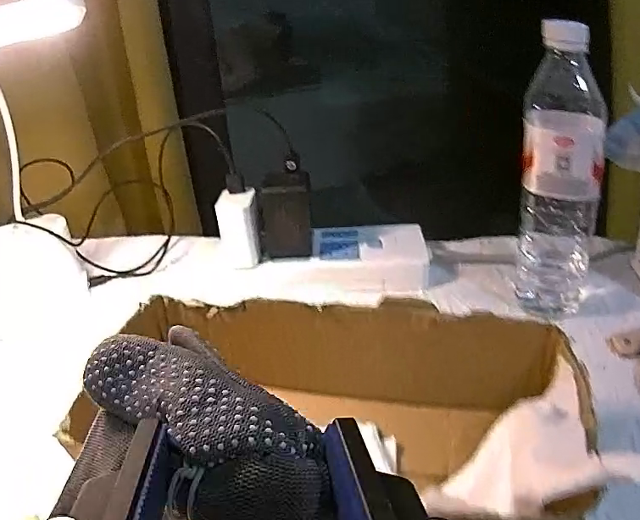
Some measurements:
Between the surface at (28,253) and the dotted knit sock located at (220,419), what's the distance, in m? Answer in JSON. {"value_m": 0.39}
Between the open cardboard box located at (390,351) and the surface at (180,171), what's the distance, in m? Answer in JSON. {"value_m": 0.45}
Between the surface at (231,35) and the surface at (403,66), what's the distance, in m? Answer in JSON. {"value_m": 0.31}
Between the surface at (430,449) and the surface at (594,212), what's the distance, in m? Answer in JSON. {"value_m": 0.21}
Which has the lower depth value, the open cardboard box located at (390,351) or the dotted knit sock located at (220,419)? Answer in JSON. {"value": "dotted knit sock"}
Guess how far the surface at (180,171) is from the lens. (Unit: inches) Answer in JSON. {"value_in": 26}
